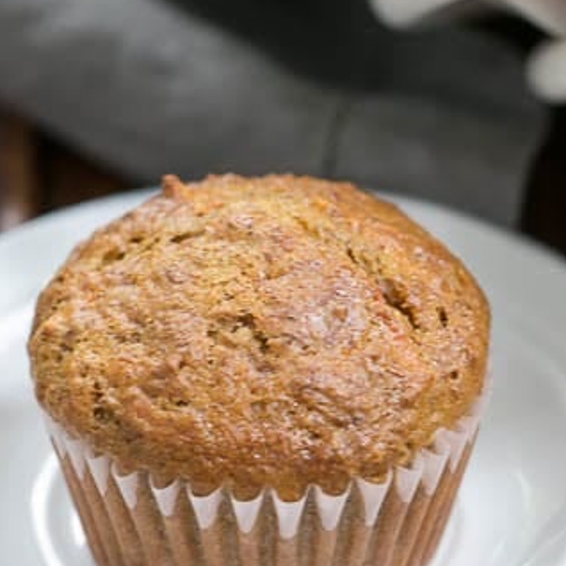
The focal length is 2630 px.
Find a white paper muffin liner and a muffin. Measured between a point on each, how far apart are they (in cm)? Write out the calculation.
White paper muffin liner: at (266, 536), depth ≈ 41.0 cm
Muffin: at (260, 399), depth ≈ 40.2 cm
Offset in the image plane ≈ 2.2 cm
Depth offset = 41.0 − 40.2 = 0.8 cm
Straight-line distance = √(offset in the image plane² + depth offset²) = √(2.2² + 0.8²) = 2.3 cm
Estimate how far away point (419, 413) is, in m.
0.408
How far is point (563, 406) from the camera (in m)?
0.455
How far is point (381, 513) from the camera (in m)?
0.411
